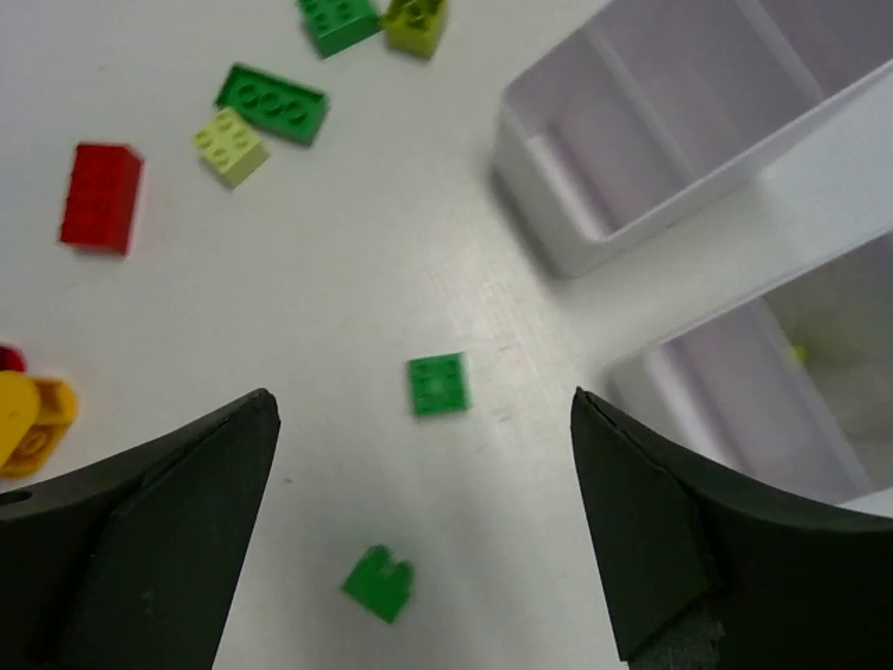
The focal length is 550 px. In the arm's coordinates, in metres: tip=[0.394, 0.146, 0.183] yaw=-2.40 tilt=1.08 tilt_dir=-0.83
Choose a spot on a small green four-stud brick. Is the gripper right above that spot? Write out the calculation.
Small green four-stud brick: pixel (436, 377)
Where the gripper would land: (432, 427)
Offset right in the picture ≈ 0.002 m
Offset up in the picture ≈ 0.027 m
Picture right, in the arm's axes = (cos(yaw), sin(yaw)) = (cos(-2.40), sin(-2.40)) = (-0.737, -0.675)
Picture up, in the arm's axes = (-sin(yaw), cos(yaw)) = (0.675, -0.737)
Move = offset right * picture right + offset up * picture up = 0.002 * (-0.737, -0.675) + 0.027 * (0.675, -0.737) = (0.017, -0.021) m
Goal = tip + move = (0.394, 0.146) + (0.017, -0.021) = (0.411, 0.125) m
Length of the move = sqrt(0.017^2 + (-0.021)^2) = 0.027 m
Lined up (within 0.02 m)? 0.027 >= 0.02, so no
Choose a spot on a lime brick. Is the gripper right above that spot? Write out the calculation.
Lime brick: pixel (228, 145)
Where the gripper would land: (432, 427)
Offset right in the picture ≈ -0.124 m
Offset up in the picture ≈ 0.162 m
Picture right, in the arm's axes = (cos(yaw), sin(yaw)) = (cos(-2.40), sin(-2.40)) = (-0.737, -0.675)
Picture up, in the arm's axes = (-sin(yaw), cos(yaw)) = (0.675, -0.737)
Move = offset right * picture right + offset up * picture up = -0.124 * (-0.737, -0.675) + 0.162 * (0.675, -0.737) = (0.201, -0.036) m
Goal = tip + move = (0.394, 0.146) + (0.201, -0.036) = (0.595, 0.110) m
Length of the move = sqrt(0.201^2 + (-0.036)^2) = 0.204 m
Lined up (within 0.02 m)? 0.204 >= 0.02, so no
